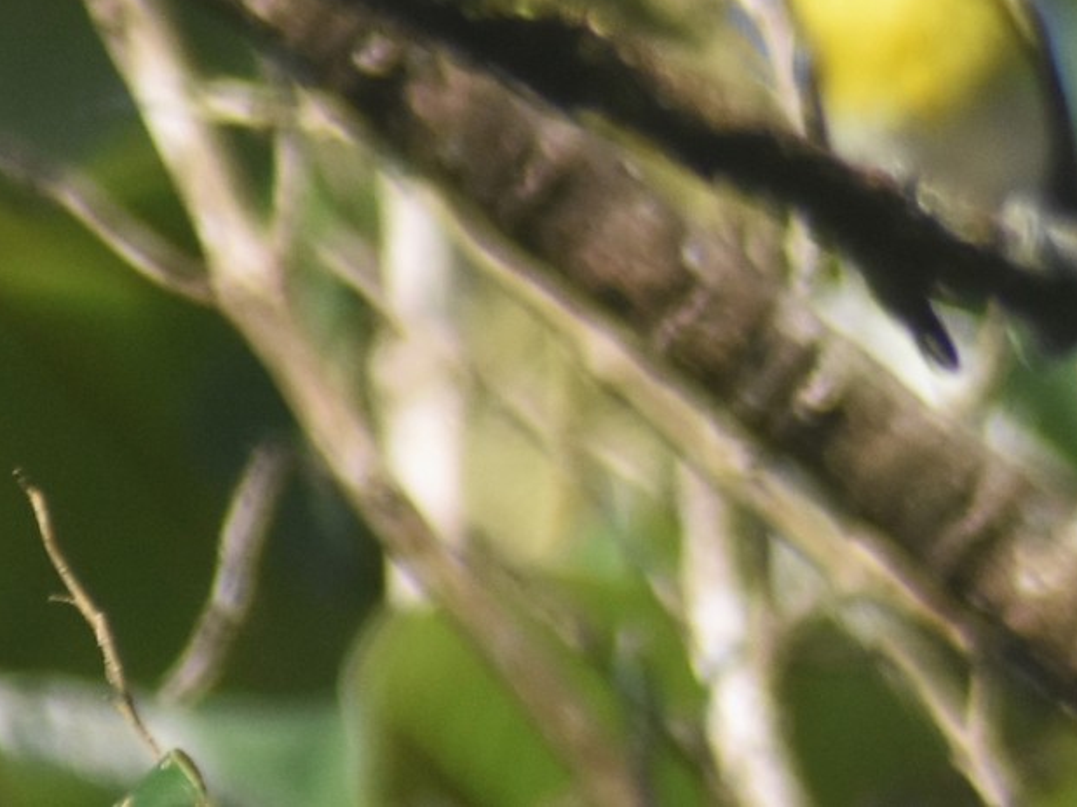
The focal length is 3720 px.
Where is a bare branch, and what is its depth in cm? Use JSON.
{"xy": [88, 616], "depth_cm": 70.9}
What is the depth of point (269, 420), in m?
1.022
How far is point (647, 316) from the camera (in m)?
0.767
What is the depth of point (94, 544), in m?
0.964
